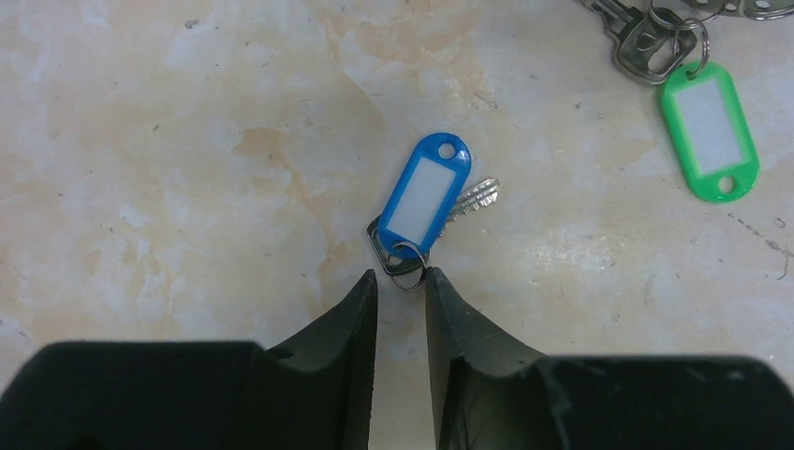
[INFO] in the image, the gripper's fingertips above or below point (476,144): below
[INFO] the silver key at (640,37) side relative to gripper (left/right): right
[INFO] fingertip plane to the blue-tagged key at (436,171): 3.0 centimetres
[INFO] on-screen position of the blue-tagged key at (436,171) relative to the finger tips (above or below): above
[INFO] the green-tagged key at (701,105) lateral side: right
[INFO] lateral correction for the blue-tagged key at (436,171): 1.2 centimetres to the right
